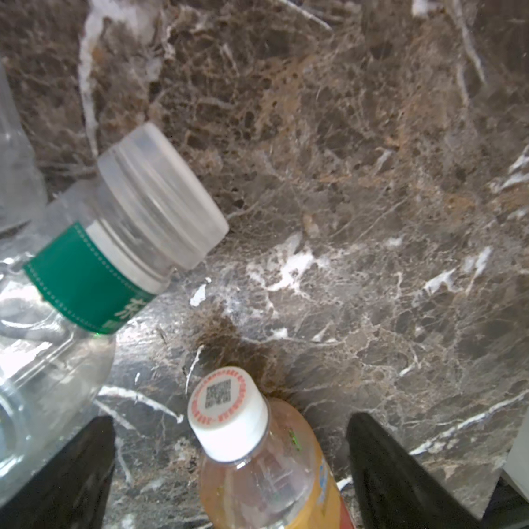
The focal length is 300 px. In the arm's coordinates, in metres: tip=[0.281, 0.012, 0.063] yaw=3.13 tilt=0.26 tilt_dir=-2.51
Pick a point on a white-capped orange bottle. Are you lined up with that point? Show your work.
White-capped orange bottle: at (266, 481)
Going straight down, the gripper lands at: (205, 336)
Offset right in the picture: about 0.017 m
Offset up in the picture: about -0.041 m
Picture right, in the arm's axes = (cos(yaw), sin(yaw)) = (cos(3.13), sin(3.13)) = (-1.000, 0.012)
Picture up, in the arm's axes = (-sin(yaw), cos(yaw)) = (-0.012, -1.000)
Move = offset right * picture right + offset up * picture up = 0.017 * (-1.000, 0.012) + (-0.041) * (-0.012, -1.000) = (-0.017, 0.041) m
Goal = tip + move = (0.281, 0.012) + (-0.017, 0.041) = (0.264, 0.053) m
Length of the move = sqrt((-0.017)^2 + 0.041^2) = 0.044 m
Lined up (within 0.02 m)? 0.044 >= 0.02, so no
